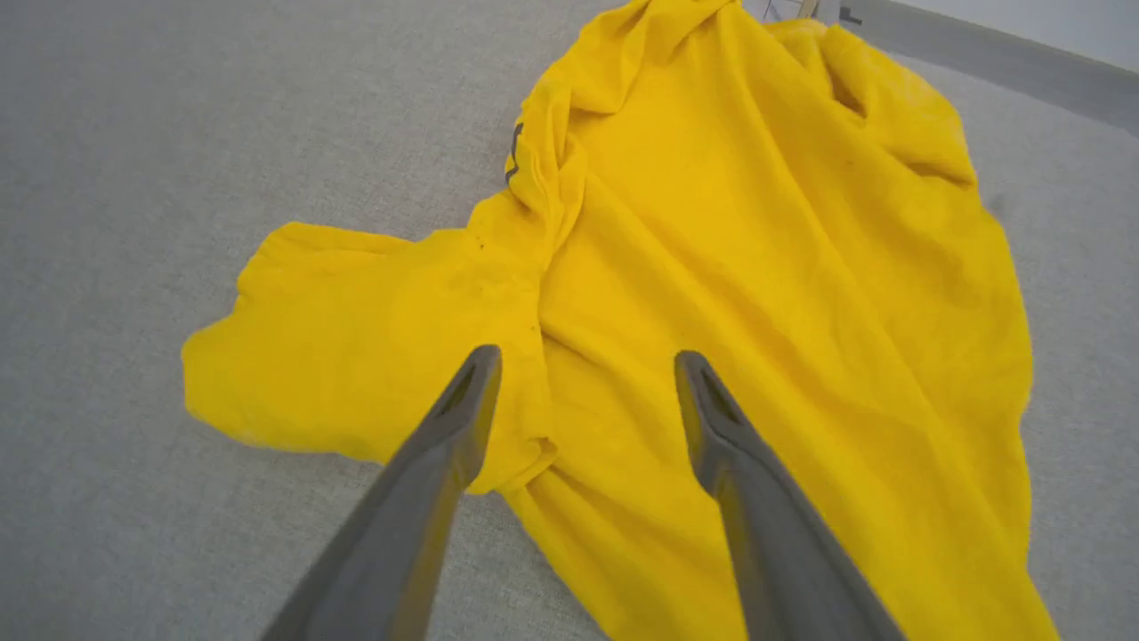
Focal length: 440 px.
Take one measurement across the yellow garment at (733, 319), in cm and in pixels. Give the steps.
True span ≈ 33.7 cm
Edge pixels: (218, 322), (1024, 318)
Apparent span = √((1024 − 218)² + (322 − 318)²) = 806 px
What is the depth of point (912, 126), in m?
0.20
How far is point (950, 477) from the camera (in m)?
0.16
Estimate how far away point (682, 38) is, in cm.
24.0
